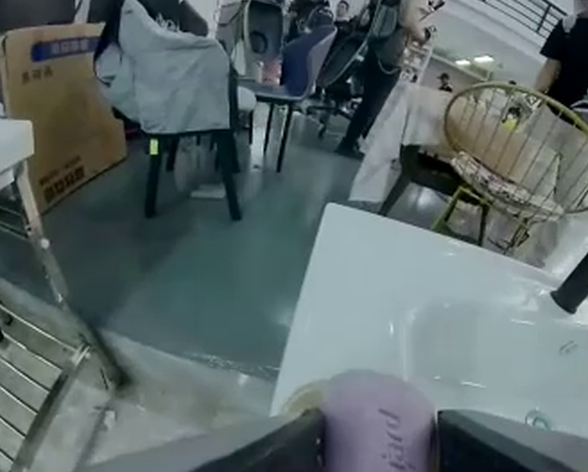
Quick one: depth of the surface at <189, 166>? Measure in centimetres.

~145.3 cm.

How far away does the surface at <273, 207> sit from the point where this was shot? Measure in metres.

~1.243 m.

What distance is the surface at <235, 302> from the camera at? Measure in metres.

~0.780 m.

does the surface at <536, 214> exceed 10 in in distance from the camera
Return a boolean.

True

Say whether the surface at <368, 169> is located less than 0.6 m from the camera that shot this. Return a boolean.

False

